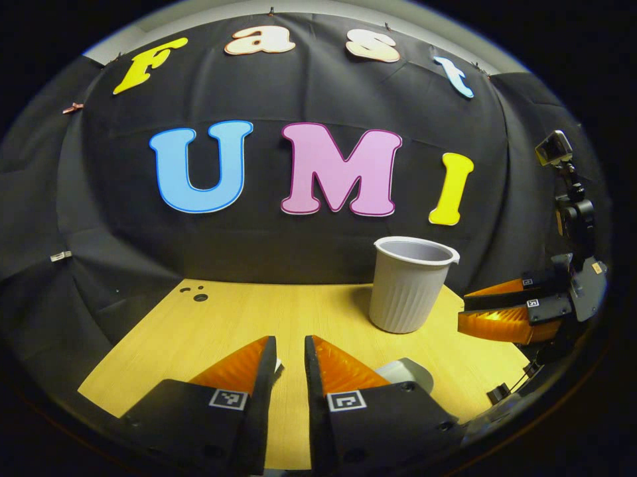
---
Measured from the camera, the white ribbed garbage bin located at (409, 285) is 12.9 in away.
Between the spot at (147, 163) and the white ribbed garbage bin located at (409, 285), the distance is 25.0 in.
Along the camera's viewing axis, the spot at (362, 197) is 17.9 in out.
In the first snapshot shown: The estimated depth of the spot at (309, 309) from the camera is 17.4 in.
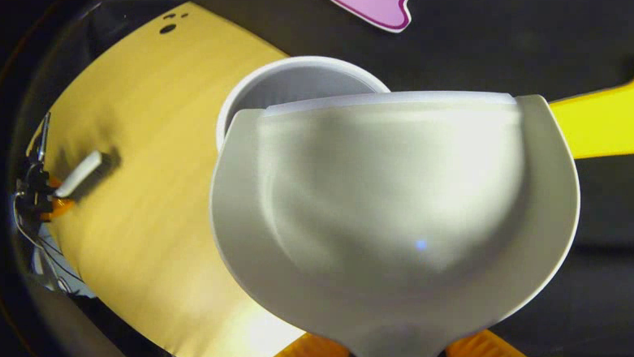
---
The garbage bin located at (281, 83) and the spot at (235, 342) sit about 19.9 in from each other.
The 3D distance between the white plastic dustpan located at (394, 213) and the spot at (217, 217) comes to 4.3 in.
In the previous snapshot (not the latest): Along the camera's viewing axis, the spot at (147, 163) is 14.2 in out.
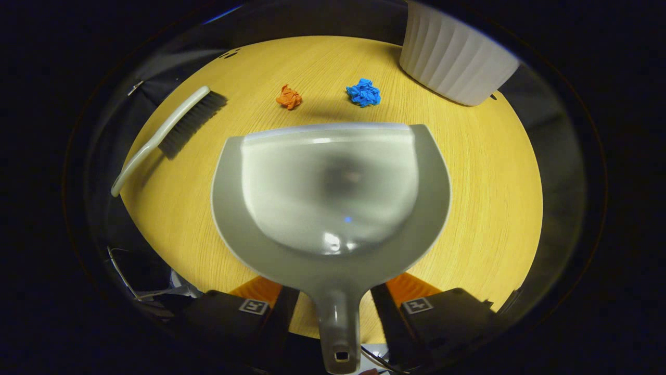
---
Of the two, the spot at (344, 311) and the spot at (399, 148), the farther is the spot at (399, 148).
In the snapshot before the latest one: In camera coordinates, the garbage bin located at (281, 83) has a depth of 13.0 in.
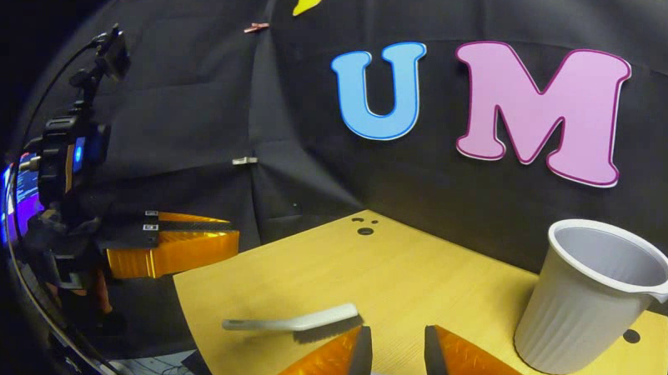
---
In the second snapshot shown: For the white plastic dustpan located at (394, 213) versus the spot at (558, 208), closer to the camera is the spot at (558, 208).
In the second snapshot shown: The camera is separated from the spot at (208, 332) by 15.4 in.
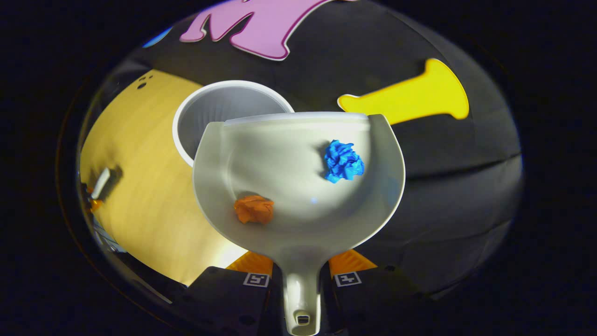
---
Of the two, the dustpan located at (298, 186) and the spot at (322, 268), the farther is the dustpan located at (298, 186).
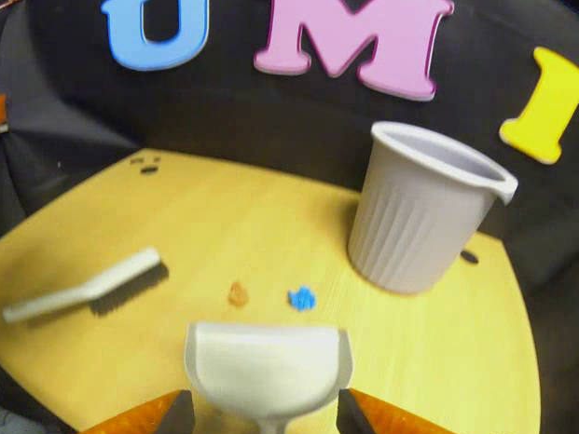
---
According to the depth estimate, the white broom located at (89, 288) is 12.6 in from the camera.
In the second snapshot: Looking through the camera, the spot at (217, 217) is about 5.8 in away.
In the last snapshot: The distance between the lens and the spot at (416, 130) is 19.2 in.
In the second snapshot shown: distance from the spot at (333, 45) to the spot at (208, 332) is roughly 24.7 in
